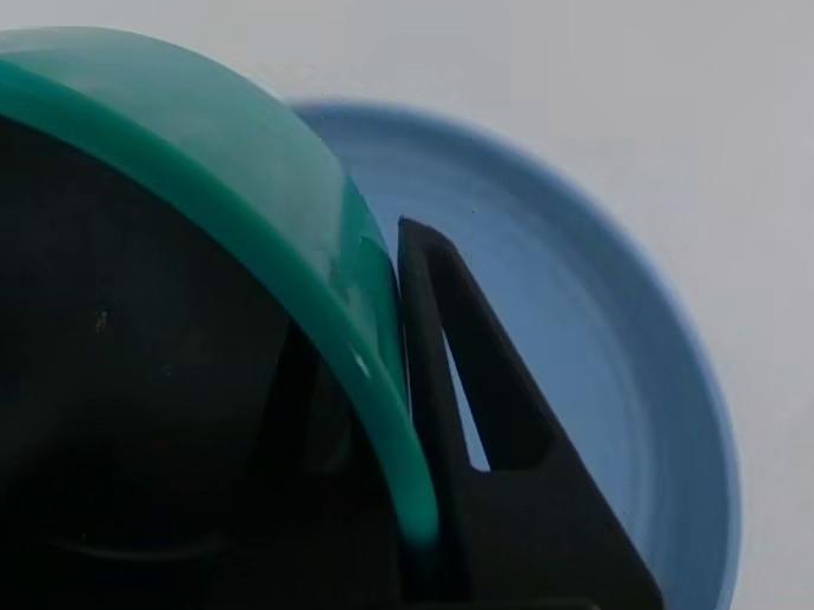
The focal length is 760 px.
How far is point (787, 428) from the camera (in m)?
0.195
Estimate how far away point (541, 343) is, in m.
0.208
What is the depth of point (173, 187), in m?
0.047
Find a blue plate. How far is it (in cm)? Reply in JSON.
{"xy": [581, 299], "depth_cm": 20.0}
